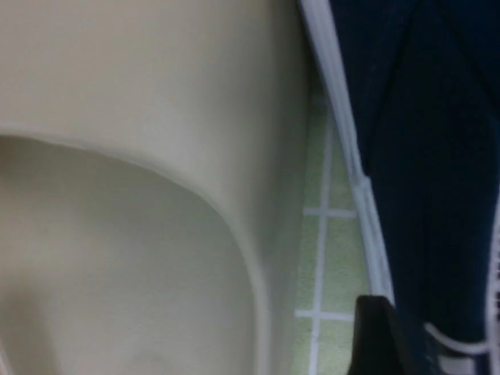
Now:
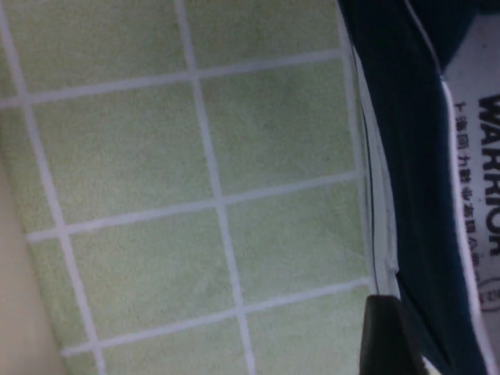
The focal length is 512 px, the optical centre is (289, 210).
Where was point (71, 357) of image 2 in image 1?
[293, 323]
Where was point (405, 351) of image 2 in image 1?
on the gripper
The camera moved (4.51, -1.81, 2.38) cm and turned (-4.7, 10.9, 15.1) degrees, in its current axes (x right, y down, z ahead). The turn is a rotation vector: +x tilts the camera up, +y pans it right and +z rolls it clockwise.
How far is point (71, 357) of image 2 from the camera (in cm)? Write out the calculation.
In image 1: (293, 323)
Lens distortion: small
Corrected for the turn = (293, 323) rotated by (4.7, -10.9, -15.1) degrees = (220, 289)
Parallax in x = 220 − 71 = 149 px
Pixels from centre = 220 − 289 = -69 px
Depth = (focal length × move right − pixels from centre × move ahead) ÷ parallax = (512 × 4.51 − (-69) × 2.38) ÷ 149 = (2309.12 − (-164.22)) ÷ 149 = 2473.34 ÷ 149 = 16.6 cm
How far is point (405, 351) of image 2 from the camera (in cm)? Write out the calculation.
In image 1: it moves with the camera, so can't triangulate
Depth by eye ≈ 9.3 cm
